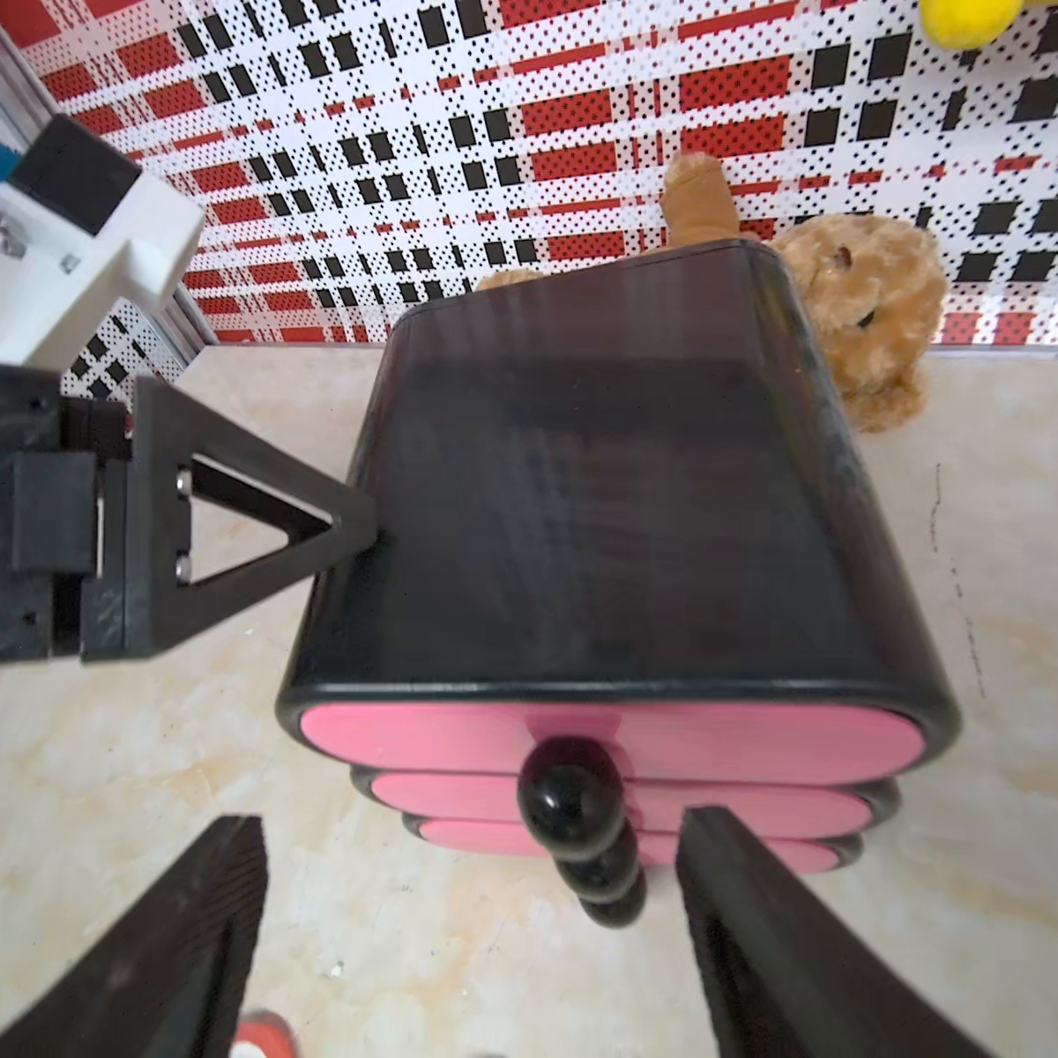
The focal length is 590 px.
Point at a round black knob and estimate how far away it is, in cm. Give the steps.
Position in the image: (567, 780)
Opposite edges: (517, 799), (622, 799)
Span in the image = 622 - 517 = 105 px
Physical span ≈ 2.9 cm
Depth = focal length · physical span / span in the image = 590 · 2.9 / 105 = 16.3 cm
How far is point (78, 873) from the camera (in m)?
0.372
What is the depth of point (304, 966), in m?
0.305
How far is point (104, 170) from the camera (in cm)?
18.5
